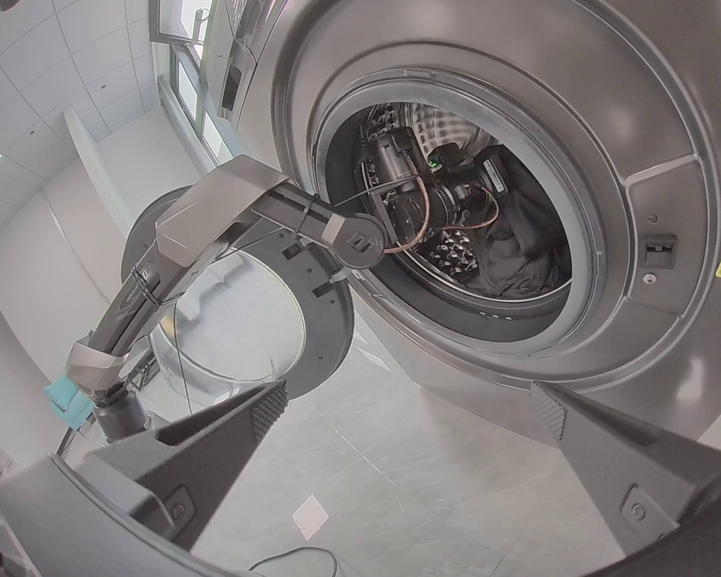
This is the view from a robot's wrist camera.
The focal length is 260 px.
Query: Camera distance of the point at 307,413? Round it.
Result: 84 centimeters.
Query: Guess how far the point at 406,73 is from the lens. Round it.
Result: It's about 13 centimeters away.
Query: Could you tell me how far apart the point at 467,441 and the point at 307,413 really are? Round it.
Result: About 53 centimeters apart.
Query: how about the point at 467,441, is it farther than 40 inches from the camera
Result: No
